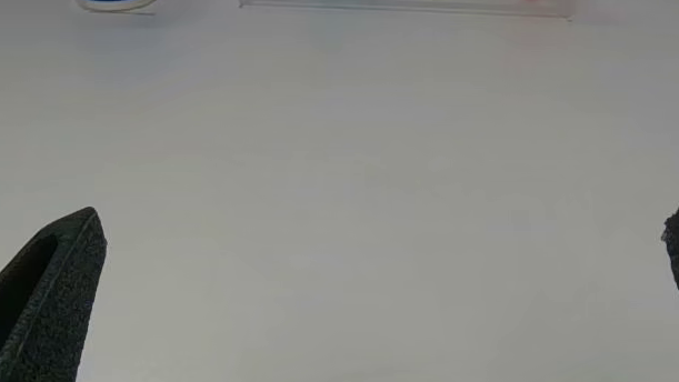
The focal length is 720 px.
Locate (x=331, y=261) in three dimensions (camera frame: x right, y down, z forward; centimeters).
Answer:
(-0.3, 3.2, 31.5)

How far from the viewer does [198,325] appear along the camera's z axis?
283mm

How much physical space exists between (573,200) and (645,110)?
0.110m

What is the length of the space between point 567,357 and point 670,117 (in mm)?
211

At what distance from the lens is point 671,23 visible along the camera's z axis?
1.739 ft

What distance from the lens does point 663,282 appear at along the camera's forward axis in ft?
1.014

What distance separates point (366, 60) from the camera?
18.40 inches

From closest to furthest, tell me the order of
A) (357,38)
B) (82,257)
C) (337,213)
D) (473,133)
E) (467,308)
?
(82,257), (467,308), (337,213), (473,133), (357,38)

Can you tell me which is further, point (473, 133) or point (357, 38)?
point (357, 38)

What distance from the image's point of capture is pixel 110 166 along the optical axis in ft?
1.209

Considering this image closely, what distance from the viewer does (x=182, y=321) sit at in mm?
284

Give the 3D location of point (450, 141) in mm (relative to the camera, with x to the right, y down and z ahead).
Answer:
(60, -26, 394)

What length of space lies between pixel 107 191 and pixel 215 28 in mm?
189

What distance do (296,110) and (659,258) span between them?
208 mm

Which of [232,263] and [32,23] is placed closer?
[232,263]

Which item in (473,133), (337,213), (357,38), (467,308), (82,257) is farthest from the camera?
(357,38)

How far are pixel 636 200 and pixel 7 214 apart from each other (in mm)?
304

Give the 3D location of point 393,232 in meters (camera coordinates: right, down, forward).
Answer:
(0.025, 0.020, 0.332)

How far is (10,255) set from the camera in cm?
31.3

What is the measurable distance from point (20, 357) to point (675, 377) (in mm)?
254

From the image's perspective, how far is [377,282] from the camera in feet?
1.003

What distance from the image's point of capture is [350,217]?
0.340 meters

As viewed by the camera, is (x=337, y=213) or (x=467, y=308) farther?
(x=337, y=213)
